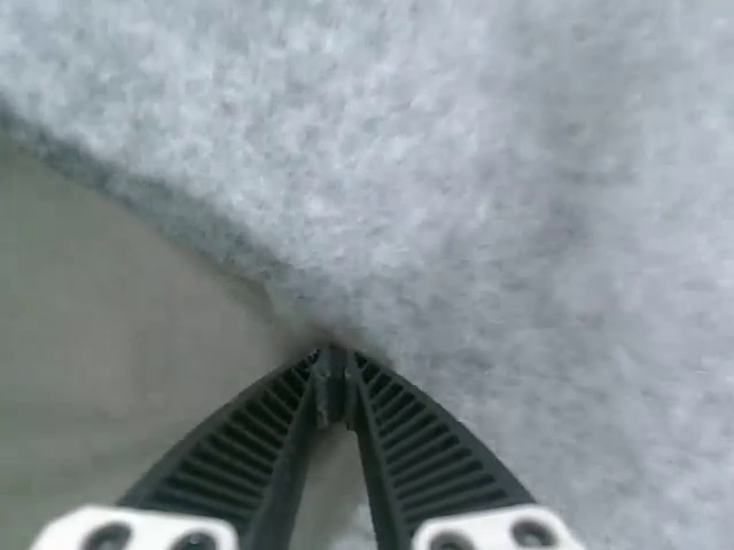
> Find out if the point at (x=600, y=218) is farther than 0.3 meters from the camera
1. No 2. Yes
1
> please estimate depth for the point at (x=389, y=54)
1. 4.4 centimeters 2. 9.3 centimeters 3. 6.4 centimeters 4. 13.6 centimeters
4
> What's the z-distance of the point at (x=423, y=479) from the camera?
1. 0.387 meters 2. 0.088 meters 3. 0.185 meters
2
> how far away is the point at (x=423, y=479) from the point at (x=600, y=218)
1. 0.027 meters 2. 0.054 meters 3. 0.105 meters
3
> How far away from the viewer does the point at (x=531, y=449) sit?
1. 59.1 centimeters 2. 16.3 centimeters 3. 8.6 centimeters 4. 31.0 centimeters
2
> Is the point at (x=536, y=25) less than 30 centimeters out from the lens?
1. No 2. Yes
2
